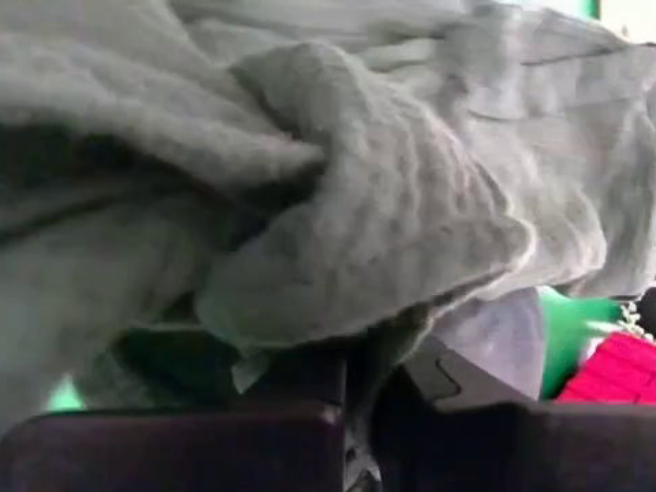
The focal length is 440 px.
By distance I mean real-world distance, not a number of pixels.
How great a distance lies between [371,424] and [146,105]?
0.260 feet

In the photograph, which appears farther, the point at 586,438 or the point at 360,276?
the point at 360,276

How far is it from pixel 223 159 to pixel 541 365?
1.097 feet

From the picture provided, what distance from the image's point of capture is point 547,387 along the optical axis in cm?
53.1

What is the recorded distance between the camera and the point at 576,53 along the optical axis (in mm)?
197

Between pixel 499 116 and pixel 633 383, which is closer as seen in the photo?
pixel 499 116

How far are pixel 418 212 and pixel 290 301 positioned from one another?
0.03 meters

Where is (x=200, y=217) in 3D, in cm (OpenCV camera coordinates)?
(-2.9, -0.6, 10.1)

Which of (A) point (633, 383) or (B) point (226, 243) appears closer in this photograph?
(B) point (226, 243)

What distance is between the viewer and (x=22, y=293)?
0.09 meters

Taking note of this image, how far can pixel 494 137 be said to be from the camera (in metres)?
0.19

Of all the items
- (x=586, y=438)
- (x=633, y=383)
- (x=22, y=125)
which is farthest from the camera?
(x=633, y=383)

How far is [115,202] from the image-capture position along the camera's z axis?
0.10 meters

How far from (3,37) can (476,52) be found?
0.16 metres

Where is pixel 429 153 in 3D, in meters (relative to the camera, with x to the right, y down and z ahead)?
(0.021, -0.019, 0.095)

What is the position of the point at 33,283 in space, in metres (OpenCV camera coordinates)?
(-0.063, 0.008, 0.091)

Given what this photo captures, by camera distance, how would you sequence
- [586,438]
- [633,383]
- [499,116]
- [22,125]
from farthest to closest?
1. [633,383]
2. [499,116]
3. [22,125]
4. [586,438]

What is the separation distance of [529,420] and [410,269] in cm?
5.0

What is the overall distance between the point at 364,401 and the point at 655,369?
56.3 centimetres

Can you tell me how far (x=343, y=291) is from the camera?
8.5 cm

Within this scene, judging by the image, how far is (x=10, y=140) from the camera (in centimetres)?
8.6

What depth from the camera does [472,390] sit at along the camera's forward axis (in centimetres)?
6.3

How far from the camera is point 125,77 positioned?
0.09m
